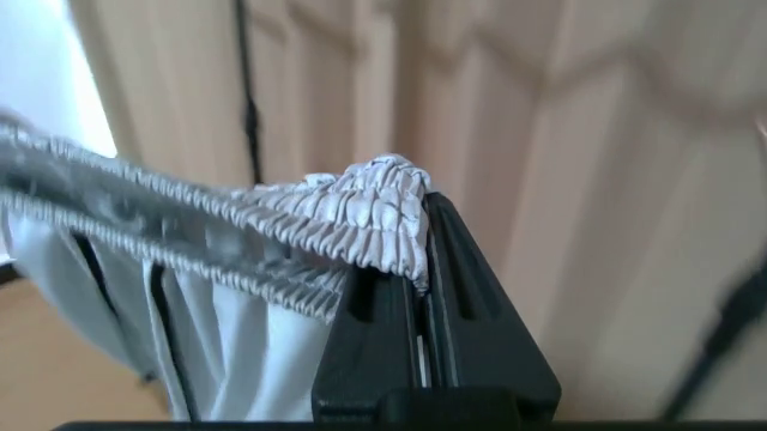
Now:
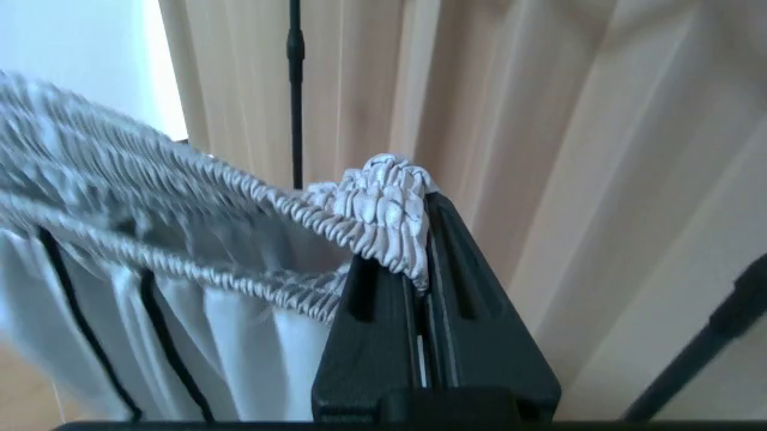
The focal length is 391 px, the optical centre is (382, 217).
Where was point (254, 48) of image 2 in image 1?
[206, 123]
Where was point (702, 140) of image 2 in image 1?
[654, 174]
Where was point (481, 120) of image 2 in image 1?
[446, 173]
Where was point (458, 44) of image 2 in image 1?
[416, 107]
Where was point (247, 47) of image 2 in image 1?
[198, 122]
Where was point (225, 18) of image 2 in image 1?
[172, 96]
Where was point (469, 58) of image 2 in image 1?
[428, 118]
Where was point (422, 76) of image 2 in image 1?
[382, 137]
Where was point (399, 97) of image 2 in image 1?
[362, 158]
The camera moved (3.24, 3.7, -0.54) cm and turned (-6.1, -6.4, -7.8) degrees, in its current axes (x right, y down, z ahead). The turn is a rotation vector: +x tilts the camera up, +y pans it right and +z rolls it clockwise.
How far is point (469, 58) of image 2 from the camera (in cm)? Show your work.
Match in image 1: (428, 118)
Lens distortion: small
With the camera's turn undone = (428, 118) rotated by (6.1, 6.4, 7.8) degrees = (492, 80)
Shift in x = 492 − 469 = 23 px
Pixels from centre = 492 − 382 = 110 px
Depth = (focal length × move right − pixels from centre × move ahead) / shift = (391 × 3.24 − 110 × (-0.54)) / 23 = (1266.84 − (-59.4)) / 23 = 1326.24 / 23 = 57.7 cm
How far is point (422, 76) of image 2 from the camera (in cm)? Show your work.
Match in image 1: (382, 137)
Lens distortion: small
With the camera's turn undone = (382, 137) rotated by (6.1, 6.4, 7.8) degrees = (441, 96)
Shift in y = 96 − 76 = 20 px
Pixels from centre = 96 − 217 = -121 px
Depth = (focal length × move down − pixels from centre × move ahead) / shift = (391 × 3.7 − (-121) × (-0.54)) / 20 = (1446.7 − 65.34) / 20 = 1381.36 / 20 = 69.1 cm
